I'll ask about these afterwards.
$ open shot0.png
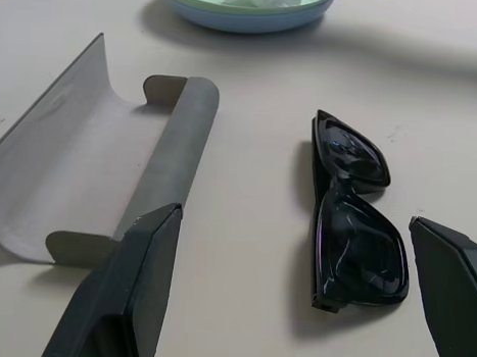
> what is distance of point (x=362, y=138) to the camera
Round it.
29 centimeters
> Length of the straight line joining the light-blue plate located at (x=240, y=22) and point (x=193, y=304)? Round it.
31 centimeters
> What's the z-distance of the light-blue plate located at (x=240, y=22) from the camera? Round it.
42 centimeters
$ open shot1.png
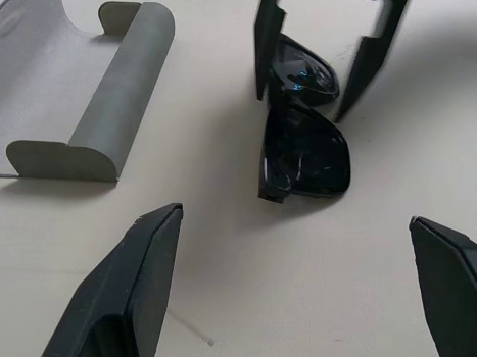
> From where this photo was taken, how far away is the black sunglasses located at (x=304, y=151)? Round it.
23 centimeters
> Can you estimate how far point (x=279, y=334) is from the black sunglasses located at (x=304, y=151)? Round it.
10 centimeters
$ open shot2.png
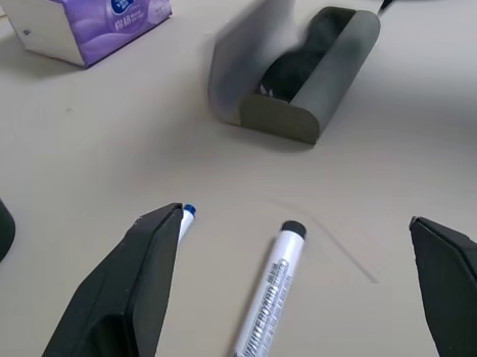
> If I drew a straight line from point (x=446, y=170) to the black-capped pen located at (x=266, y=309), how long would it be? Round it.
15 centimeters
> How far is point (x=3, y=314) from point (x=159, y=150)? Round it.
14 centimeters
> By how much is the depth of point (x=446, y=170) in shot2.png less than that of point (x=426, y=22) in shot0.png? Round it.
22 centimeters
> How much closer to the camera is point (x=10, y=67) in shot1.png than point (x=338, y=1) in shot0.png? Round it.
24 centimeters
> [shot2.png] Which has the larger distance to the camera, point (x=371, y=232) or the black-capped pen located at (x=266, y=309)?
point (x=371, y=232)
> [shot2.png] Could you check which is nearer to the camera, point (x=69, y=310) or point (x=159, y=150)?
point (x=69, y=310)
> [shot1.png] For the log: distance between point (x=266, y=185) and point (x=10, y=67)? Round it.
19 centimeters
